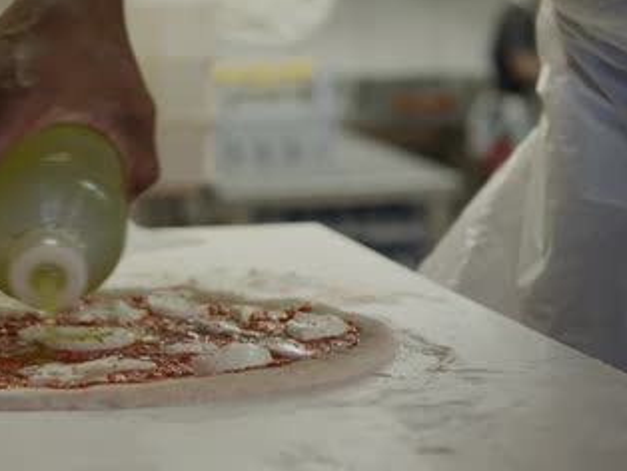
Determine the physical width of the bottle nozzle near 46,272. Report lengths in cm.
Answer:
4.1 cm
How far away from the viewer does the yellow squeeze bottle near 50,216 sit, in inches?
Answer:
44.9 in
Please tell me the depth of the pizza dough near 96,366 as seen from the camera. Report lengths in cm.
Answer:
111.8 cm
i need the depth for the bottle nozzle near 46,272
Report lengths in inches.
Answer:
45.0 in
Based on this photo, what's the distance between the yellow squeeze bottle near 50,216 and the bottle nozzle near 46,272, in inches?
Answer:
1.1 in
